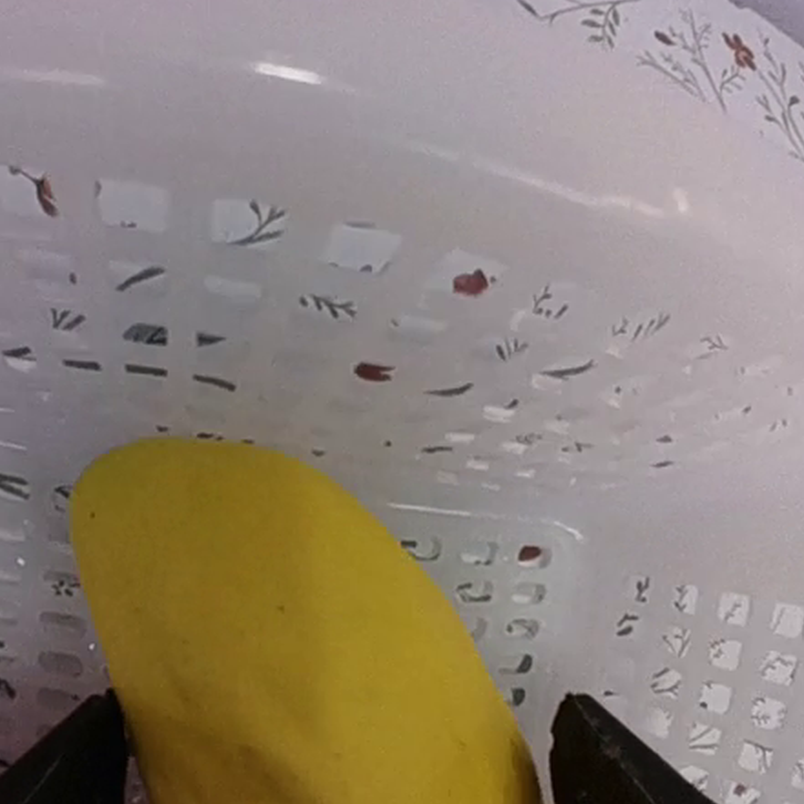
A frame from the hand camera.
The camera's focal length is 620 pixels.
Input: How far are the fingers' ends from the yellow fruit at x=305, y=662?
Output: 0.016 m
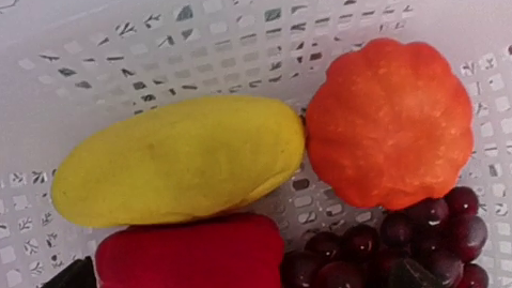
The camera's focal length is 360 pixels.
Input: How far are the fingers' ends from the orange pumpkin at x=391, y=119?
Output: 0.083 m
